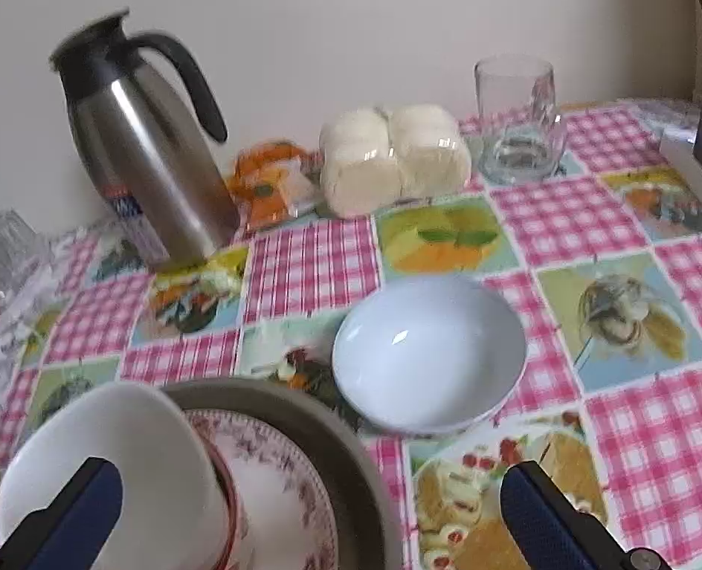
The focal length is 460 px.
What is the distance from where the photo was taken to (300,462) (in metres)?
0.220

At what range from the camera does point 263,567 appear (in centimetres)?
19.7

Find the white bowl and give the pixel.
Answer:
[170,491]

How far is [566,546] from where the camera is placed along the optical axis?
7.4 centimetres

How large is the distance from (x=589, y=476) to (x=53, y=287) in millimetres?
634

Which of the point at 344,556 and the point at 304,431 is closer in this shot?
the point at 344,556

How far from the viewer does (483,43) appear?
524mm

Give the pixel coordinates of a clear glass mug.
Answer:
[518, 120]

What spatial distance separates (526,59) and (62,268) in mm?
644

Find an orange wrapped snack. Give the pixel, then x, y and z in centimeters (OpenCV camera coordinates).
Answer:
(268, 179), at (-8.6, -11.3, 47.3)

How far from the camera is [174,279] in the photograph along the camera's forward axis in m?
0.462

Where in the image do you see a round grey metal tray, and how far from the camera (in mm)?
(373, 517), 192 mm

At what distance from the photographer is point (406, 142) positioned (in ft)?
1.354

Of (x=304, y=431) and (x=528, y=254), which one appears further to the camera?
(x=528, y=254)

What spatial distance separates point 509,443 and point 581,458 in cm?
4.7

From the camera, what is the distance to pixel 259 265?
1.439 ft

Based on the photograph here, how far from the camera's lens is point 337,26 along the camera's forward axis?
1.661 ft

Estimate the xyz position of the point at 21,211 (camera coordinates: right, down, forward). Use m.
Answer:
(-0.544, -0.138, 0.613)

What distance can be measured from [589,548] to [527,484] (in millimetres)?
27

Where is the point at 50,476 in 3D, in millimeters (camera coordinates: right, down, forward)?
(-138, 86, 163)

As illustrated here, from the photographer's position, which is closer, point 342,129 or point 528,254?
point 528,254
